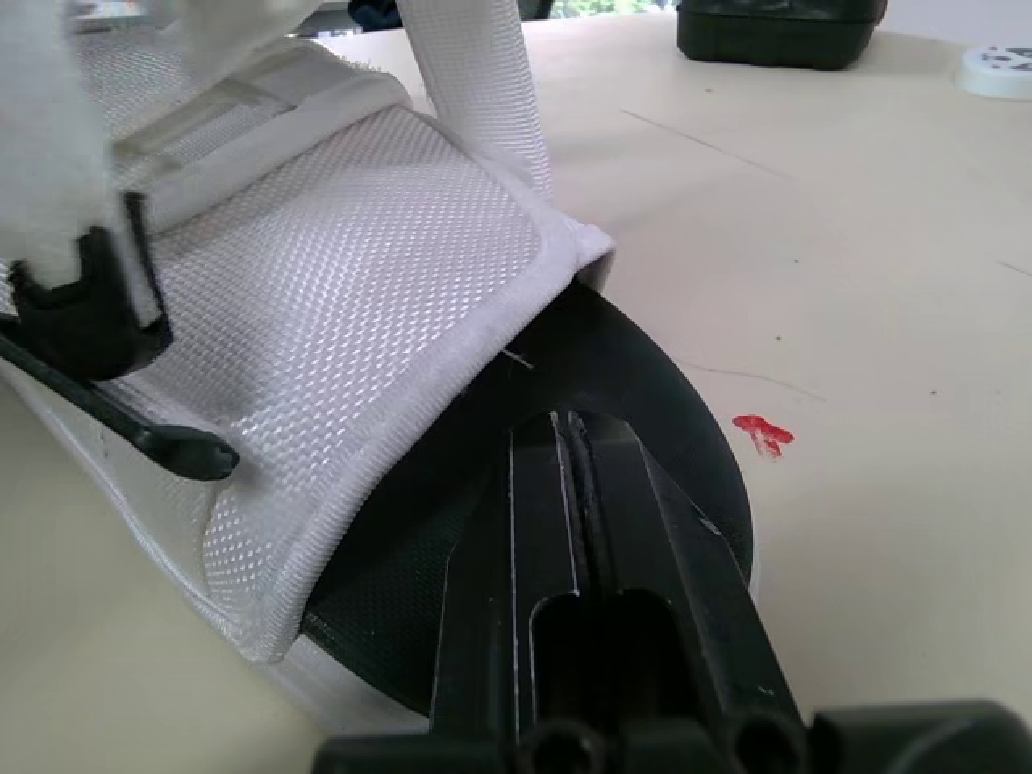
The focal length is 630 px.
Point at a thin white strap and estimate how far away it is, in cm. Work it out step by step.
Location: (468, 41)
Edge pixels: (433, 107), (533, 87)
Span in the image = √((533 - 433)² + (107 - 87)²) = 102 px
Physical span ≈ 2.3 cm
Depth = focal length · physical span / span in the image = 630 · 2.3 / 102 = 14.2 cm
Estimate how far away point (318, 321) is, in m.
0.10
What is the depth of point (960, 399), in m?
0.16
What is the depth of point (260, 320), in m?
0.10
